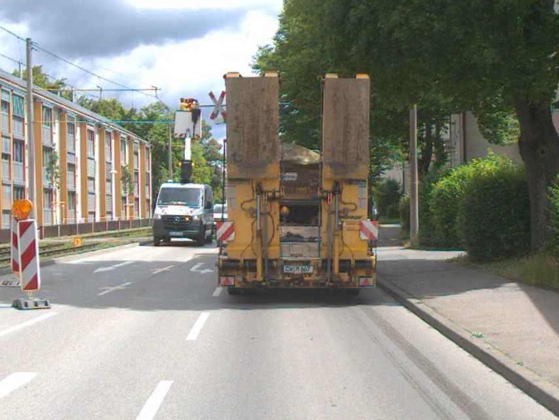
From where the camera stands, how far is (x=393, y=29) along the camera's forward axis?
19985 mm

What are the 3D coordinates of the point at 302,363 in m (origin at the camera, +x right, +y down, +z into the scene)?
(0.23, 1.45, 10.53)

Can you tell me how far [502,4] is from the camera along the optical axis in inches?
758

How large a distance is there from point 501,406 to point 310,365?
2.57m

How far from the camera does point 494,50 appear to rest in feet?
68.5

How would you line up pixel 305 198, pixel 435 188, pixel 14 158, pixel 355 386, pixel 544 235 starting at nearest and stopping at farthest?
pixel 355 386, pixel 544 235, pixel 305 198, pixel 435 188, pixel 14 158

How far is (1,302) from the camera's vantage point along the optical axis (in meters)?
17.4

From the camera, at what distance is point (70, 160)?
77325mm

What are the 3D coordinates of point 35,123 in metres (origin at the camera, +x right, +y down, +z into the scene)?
(-16.10, -5.44, 70.07)

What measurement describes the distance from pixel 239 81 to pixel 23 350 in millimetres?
6066

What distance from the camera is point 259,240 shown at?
645 inches

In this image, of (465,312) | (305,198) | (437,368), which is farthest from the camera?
(305,198)

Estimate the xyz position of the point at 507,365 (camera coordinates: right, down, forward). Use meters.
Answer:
(2.16, 1.40, 10.01)

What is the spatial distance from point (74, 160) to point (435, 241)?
49.4 m

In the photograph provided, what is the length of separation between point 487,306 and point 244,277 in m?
3.80

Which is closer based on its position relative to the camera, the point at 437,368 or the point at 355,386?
the point at 355,386

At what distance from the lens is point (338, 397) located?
28.4ft

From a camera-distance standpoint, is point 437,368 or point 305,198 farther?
point 305,198

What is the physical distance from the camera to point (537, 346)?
35.8 feet

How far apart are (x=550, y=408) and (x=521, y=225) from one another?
15.7m

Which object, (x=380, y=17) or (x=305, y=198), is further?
(x=305, y=198)

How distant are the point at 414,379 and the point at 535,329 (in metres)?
3.17

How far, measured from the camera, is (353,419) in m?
7.76
